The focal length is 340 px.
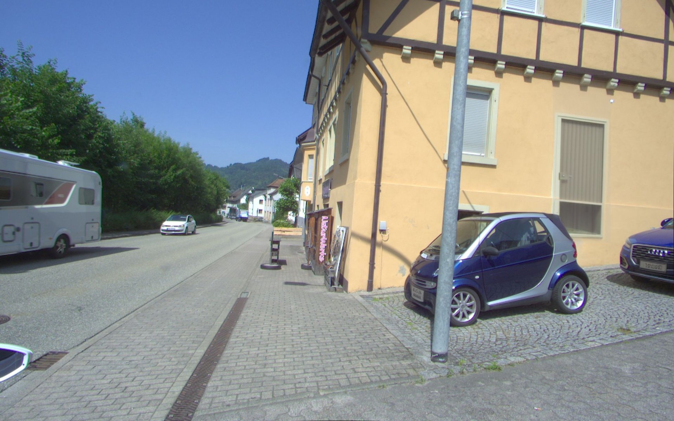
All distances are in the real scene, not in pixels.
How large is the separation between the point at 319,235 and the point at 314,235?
85cm

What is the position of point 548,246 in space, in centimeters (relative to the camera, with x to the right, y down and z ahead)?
(316, 42, 516)

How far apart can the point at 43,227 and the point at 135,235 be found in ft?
43.4

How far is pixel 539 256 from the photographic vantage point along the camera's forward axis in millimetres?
5100

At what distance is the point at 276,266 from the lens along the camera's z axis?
34.9ft

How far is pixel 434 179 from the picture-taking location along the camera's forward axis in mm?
7723

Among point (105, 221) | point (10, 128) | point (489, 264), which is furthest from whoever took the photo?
point (10, 128)

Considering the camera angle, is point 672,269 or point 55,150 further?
point 55,150

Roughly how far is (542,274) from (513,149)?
3.87 meters

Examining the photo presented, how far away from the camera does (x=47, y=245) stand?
9.67 m

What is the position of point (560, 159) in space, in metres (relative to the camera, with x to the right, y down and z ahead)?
(5.30, -1.30, 8.18)

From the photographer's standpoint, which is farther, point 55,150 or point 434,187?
point 55,150

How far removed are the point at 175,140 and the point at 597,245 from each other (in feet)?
142

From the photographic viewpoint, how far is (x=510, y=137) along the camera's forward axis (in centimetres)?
799

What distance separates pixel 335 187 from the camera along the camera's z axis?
10.6 meters

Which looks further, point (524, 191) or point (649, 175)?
point (649, 175)

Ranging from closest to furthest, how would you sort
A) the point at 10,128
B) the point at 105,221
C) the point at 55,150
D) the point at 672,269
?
the point at 672,269 → the point at 105,221 → the point at 10,128 → the point at 55,150

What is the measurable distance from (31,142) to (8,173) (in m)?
9.63

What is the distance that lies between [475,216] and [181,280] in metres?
6.95

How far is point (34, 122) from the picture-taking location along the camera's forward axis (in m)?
16.6

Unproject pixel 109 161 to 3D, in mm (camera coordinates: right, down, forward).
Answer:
(-15253, -3599, 23078)

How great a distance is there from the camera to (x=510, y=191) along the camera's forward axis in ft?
26.4

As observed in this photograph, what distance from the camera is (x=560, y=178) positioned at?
820 cm
